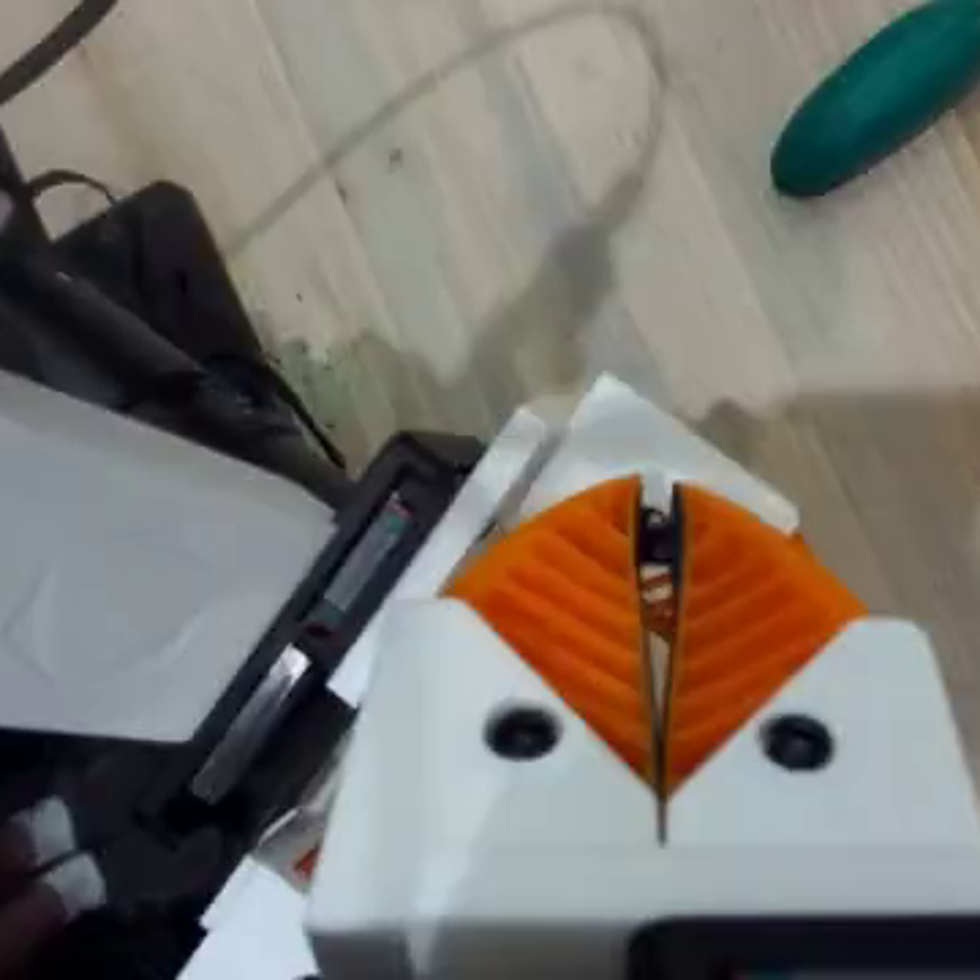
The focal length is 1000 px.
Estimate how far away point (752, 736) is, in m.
0.114
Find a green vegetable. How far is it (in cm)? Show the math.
Position in the image: (888, 99)
Edge pixels: (849, 54), (917, 136)
Size in the image = √((917 - 849)² + (136 - 54)²) = 107 px
True size ≈ 3.6 cm
Distance = focal length · true size / size in the image = 1000 · 3.6 / 107 = 33.6 cm
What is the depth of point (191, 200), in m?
0.420
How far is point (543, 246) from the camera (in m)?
0.395
